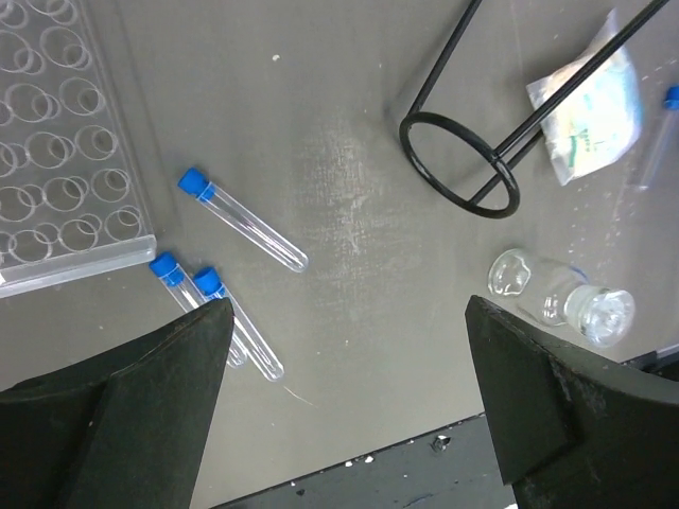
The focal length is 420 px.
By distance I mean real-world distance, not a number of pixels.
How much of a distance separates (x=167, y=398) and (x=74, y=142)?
16.2 centimetres

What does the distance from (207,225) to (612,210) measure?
1.095ft

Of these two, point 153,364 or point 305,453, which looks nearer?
point 153,364

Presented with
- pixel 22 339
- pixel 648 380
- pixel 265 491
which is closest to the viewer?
pixel 648 380

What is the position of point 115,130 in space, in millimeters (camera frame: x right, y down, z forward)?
(-115, -62, 205)

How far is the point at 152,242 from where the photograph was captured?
0.225 metres

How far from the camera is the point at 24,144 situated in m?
0.192

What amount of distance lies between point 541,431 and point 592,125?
25.0 centimetres

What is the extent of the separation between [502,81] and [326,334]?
21.1 cm

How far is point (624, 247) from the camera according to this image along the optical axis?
0.374 meters

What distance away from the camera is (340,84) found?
0.242 m

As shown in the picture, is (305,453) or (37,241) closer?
(37,241)

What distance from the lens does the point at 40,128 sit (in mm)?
193

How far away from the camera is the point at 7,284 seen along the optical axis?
7.75 inches

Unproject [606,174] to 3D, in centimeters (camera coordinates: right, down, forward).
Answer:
(21.8, -6.7, 34.2)

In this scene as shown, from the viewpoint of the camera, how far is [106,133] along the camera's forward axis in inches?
8.02

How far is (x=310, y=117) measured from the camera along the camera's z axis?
0.241 metres

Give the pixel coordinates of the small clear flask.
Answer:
(562, 301)
